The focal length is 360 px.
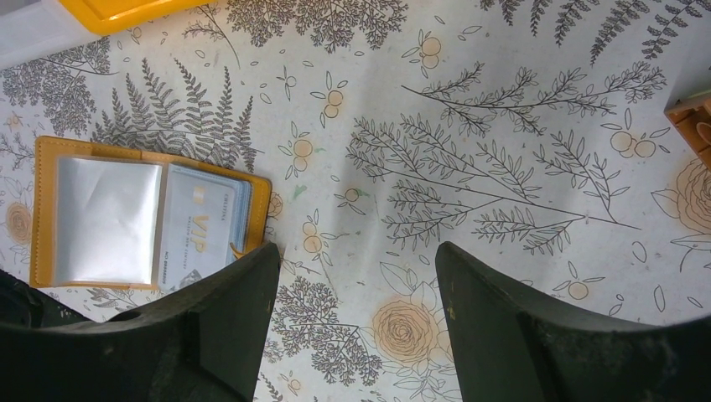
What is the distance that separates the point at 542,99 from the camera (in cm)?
18.1

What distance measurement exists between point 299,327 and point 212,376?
16.7 centimetres

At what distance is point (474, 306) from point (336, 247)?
5.36 inches

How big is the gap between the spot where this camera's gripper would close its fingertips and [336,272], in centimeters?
8.5

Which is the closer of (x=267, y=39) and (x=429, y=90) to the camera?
(x=429, y=90)

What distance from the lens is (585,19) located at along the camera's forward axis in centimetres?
17.1

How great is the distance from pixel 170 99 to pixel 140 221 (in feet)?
0.293

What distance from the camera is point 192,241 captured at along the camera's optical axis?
24.9 centimetres

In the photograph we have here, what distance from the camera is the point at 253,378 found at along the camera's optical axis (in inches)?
4.53

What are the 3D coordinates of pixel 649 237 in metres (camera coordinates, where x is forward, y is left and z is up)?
(0.173, -0.140, -0.016)

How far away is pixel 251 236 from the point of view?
0.789 ft

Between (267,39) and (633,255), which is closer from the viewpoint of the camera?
(633,255)

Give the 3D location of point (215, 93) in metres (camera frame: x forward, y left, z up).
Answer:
(0.244, 0.097, 0.075)

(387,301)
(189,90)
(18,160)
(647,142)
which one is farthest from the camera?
(18,160)

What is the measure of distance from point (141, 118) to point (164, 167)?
50 mm

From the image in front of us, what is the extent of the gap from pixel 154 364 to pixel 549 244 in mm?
185

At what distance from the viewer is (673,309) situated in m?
0.174

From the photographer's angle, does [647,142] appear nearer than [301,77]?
Yes

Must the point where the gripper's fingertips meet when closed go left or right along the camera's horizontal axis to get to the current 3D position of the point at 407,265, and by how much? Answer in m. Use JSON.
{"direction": "right", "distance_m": 0.030}

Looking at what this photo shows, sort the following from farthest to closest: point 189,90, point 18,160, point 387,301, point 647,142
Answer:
point 18,160
point 189,90
point 387,301
point 647,142

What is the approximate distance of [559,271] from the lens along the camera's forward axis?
18.8cm

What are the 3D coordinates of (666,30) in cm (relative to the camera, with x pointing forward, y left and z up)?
(16.2, -13.9, 7.9)

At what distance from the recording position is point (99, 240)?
0.809ft

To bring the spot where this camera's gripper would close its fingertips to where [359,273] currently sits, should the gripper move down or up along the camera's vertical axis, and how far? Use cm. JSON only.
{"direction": "down", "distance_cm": 2.4}

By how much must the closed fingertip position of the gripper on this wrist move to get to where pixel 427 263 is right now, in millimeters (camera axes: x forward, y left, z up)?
(61, -40, -16)

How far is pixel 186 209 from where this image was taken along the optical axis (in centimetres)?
24.7
